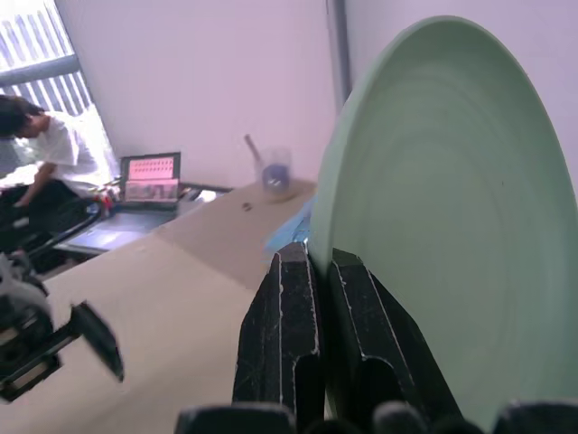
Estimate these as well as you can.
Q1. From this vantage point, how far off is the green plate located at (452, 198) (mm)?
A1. Approx. 146 mm

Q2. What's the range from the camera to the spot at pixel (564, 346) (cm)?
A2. Approx. 16.4 cm

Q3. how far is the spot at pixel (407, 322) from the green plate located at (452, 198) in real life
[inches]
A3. Approx. 3.8 in

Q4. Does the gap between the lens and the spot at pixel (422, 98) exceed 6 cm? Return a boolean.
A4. True

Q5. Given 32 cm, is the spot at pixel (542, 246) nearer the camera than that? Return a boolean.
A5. True

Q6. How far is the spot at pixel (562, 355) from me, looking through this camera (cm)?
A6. Approx. 16.2 cm

